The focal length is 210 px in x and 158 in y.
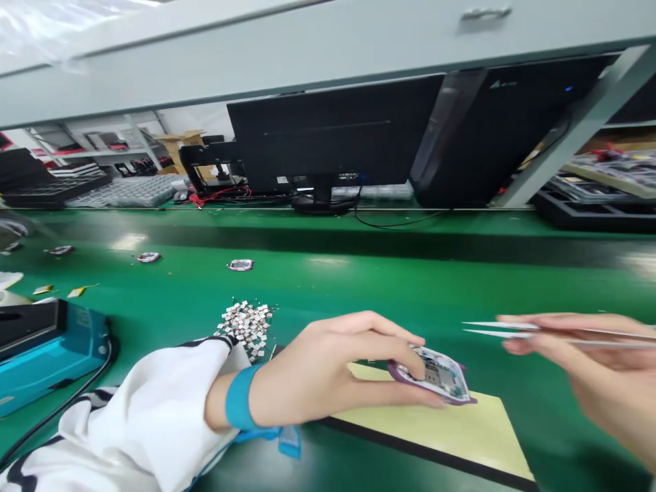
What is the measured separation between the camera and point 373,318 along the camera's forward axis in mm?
168

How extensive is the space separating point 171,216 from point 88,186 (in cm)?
58.5

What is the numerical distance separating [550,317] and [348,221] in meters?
0.469

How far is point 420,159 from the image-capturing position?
0.685 m

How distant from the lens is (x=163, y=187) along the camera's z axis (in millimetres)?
740

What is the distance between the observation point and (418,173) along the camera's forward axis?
2.312 feet

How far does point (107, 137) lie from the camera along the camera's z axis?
2.022 meters

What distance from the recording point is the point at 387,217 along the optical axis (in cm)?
62.6

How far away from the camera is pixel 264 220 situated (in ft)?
2.205

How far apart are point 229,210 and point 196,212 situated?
0.154 meters

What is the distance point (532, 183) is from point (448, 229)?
0.742ft

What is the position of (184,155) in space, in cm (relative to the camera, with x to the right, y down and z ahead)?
(-44.6, -37.9, 59.0)

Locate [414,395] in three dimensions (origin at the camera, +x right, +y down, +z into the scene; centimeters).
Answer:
(4.9, 11.7, 13.8)

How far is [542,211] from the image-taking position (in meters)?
0.671

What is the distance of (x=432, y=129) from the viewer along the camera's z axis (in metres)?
0.627

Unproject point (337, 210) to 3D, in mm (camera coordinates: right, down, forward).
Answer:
(23, -136, 649)

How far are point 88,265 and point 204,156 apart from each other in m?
0.529
